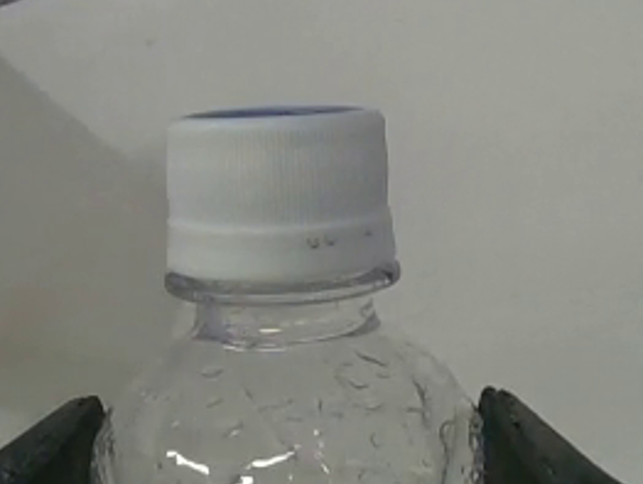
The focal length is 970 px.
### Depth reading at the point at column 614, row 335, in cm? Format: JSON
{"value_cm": 39.0}

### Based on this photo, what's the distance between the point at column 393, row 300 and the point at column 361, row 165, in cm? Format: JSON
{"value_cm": 33.9}

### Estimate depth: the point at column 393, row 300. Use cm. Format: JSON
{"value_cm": 46.4}

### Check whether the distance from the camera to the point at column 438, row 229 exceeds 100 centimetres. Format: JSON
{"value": false}

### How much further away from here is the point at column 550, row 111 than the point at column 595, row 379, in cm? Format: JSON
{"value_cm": 7.2}

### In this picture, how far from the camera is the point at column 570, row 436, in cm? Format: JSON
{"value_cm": 38.3}

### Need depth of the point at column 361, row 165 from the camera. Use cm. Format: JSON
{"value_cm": 12.9}

